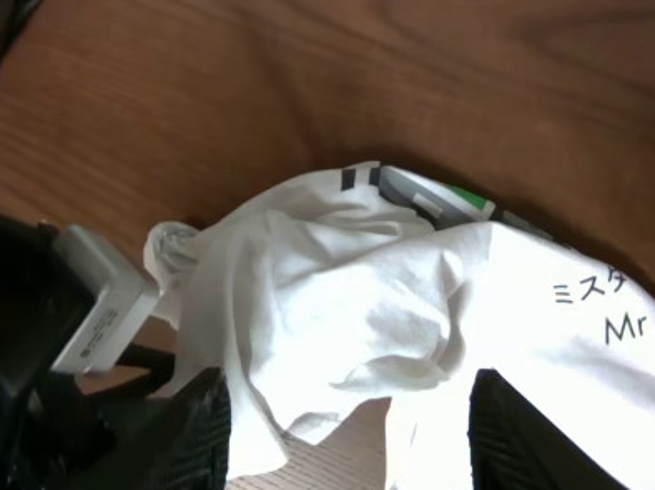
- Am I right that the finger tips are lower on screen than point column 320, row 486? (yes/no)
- No
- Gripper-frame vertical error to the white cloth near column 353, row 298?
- Down by 8.2 cm
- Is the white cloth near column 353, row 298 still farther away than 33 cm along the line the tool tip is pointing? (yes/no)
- No
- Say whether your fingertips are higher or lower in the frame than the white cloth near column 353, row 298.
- Lower
